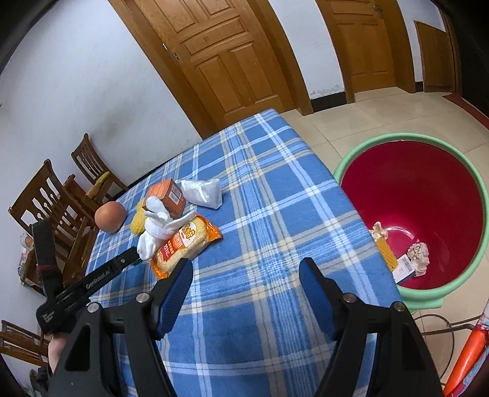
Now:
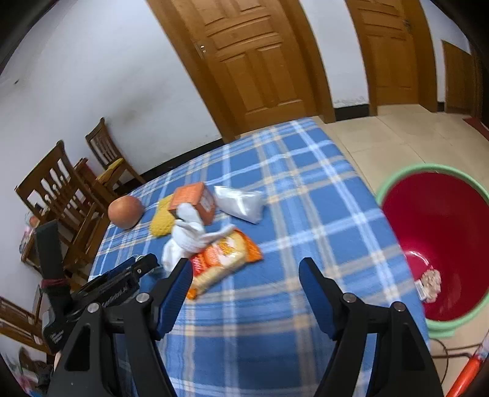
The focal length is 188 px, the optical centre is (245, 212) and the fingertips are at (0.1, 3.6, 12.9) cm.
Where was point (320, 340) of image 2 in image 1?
[277, 309]
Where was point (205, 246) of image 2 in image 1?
[173, 233]
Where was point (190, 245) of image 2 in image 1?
[158, 232]
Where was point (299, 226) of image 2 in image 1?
[254, 205]
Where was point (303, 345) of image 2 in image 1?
[261, 315]
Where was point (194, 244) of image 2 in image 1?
[162, 231]
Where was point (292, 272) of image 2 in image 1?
[248, 247]
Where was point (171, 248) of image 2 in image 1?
[145, 238]
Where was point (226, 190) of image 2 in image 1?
[191, 183]
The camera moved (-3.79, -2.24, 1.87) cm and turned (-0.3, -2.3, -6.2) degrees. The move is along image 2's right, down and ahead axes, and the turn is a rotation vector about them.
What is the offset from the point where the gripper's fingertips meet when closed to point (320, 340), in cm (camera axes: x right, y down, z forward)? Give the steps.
Match in image 1: (277, 309)
Lens distortion: too large to triangulate
Estimated depth ≈ 11.8 cm
Right of the camera ≈ 6.2 cm
Down from the camera ≈ 10.4 cm
From the fingertips = (right, down, depth) - fingertips = (6.2, 10.4, 11.8) - (0.1, 3.6, 12.9) = (6.1, 6.8, -1.1) cm
Would closing now pinch that exact spot? no
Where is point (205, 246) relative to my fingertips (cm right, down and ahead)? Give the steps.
Match in image 1: (173, 233)
Lens distortion: too large to triangulate
Estimated depth ≈ 20.0 cm
Right of the camera ≈ -4.4 cm
Down from the camera ≈ 3.7 cm
From the fingertips = (right, down, depth) - fingertips = (-4.4, 3.7, 20.0) - (0.1, 3.6, 12.9) = (-4.5, 0.1, 7.1) cm
Would closing now pinch that exact spot? no
